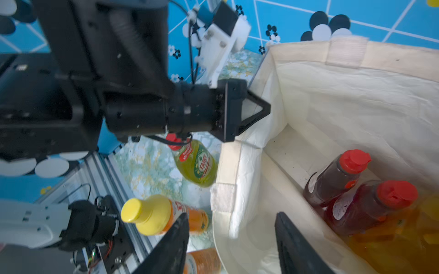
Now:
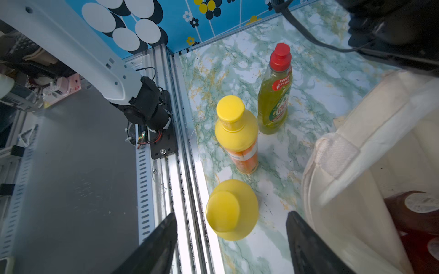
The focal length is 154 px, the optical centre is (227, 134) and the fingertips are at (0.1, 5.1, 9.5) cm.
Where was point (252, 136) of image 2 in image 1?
[164, 215]
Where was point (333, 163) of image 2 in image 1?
[223, 203]
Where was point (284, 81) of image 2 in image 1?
[187, 152]
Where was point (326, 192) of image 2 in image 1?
[232, 224]
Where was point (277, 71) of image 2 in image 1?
[176, 150]
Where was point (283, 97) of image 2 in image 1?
[197, 158]
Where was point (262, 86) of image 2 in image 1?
[176, 161]
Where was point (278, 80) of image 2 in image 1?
[182, 154]
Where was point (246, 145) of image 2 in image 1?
[162, 224]
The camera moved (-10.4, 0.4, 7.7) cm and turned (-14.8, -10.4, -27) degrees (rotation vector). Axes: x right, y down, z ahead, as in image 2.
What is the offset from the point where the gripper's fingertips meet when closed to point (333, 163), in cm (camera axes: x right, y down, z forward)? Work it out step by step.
In image 1: (223, 203)
Lens distortion: small
Corrected for the turn = (223, 203) rotated by (14.8, 10.4, 27) degrees = (230, 158)
Parallax in x = 230 - 333 = -103 px
Pixels from centre = 230 - 227 = 3 px
Depth = (focal length × move right - pixels from centre × move ahead) / parallax = (154 × (-10.4) - 3 × 7.7) / (-103) = (-1601.6 - 23.1) / (-103) = -1624.7 / (-103) = 15.8 cm
Right of the camera ≈ 10.8 cm
Down from the camera ≈ 2.8 cm
Offset = (right, down, depth) - fingertips = (10.8, 2.8, 15.8) - (0.1, 5.1, 9.5) = (10.7, -2.3, 6.3) cm
Between the fingers? no
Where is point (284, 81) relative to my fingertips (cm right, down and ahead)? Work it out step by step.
In image 1: (187, 152)
Lens distortion: small
Corrected for the turn = (187, 152) rotated by (14.8, 10.4, 27) degrees = (220, 100)
Parallax in x = 220 - 284 = -64 px
Pixels from centre = 220 - 227 = -7 px
Depth = (focal length × move right - pixels from centre × move ahead) / parallax = (154 × (-10.4) - (-7) × 7.7) / (-64) = (-1601.6 - (-53.9)) / (-64) = -1547.7 / (-64) = 24.2 cm
Right of the camera ≈ 8.9 cm
Down from the camera ≈ -7.8 cm
Offset = (right, down, depth) - fingertips = (8.9, -7.8, 24.2) - (0.1, 5.1, 9.5) = (8.8, -12.9, 14.7) cm
Between the fingers? no
